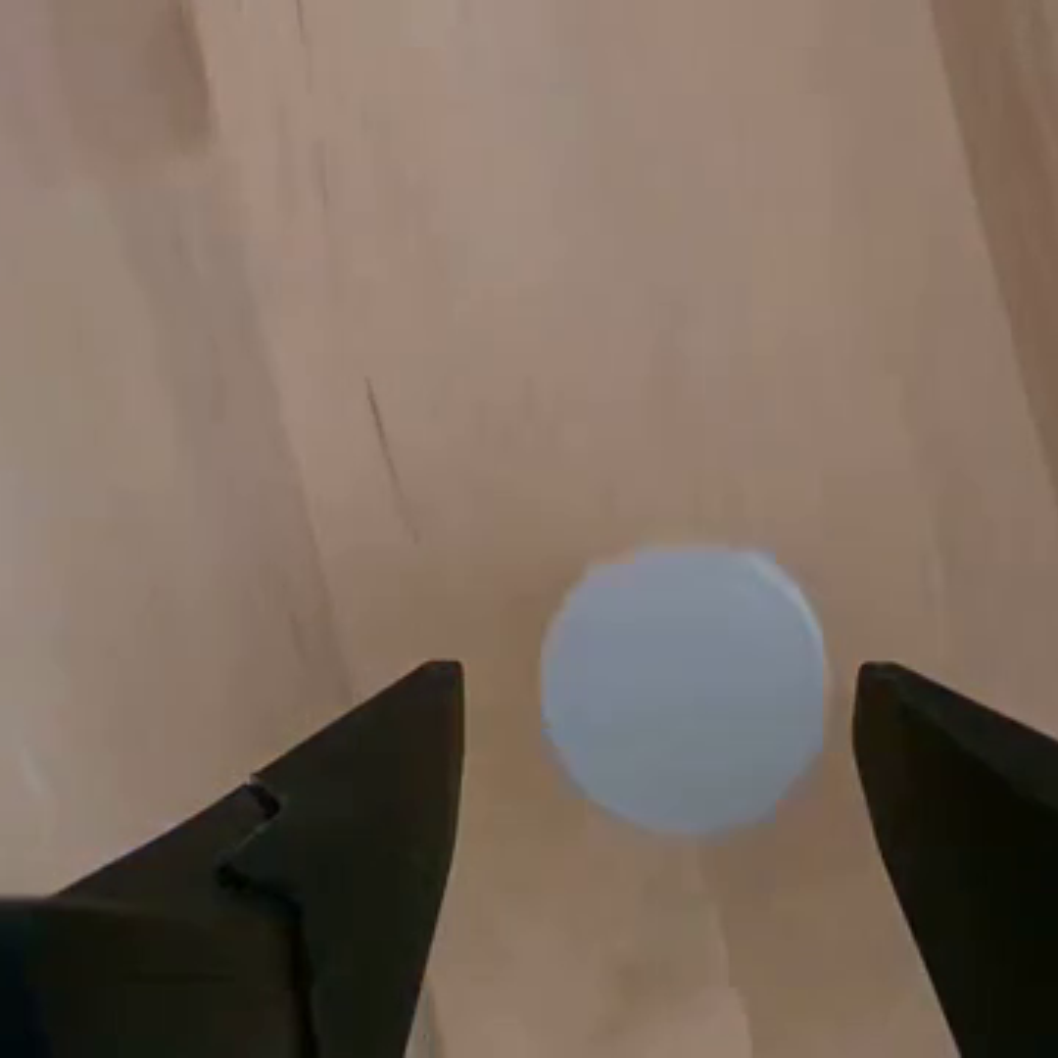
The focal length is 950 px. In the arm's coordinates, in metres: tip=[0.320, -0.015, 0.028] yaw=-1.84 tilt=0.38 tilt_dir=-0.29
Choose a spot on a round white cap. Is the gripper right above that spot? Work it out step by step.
Round white cap: at (683, 692)
Where the gripper would land: (673, 694)
Error right in the image ≈ -0.001 m
Error up in the image ≈ 0.004 m
Image right, in the arm's axes = (cos(yaw), sin(yaw)) = (cos(-1.84), sin(-1.84)) = (-0.266, -0.964)
Image up, in the arm's axes = (-sin(yaw), cos(yaw)) = (0.964, -0.266)
Move = error right × image right + error up × image up = -0.001 × (-0.266, -0.964) + 0.004 × (0.964, -0.266) = (0.004, 0.000) m
Goal = tip + move = (0.320, -0.015) + (0.004, 0.000) = (0.324, -0.015) m
Length of the move = √(0.004² + 0.000²) = 0.004 m
Lined up (within 0.02 m)? 0.004 < 0.02, so yes
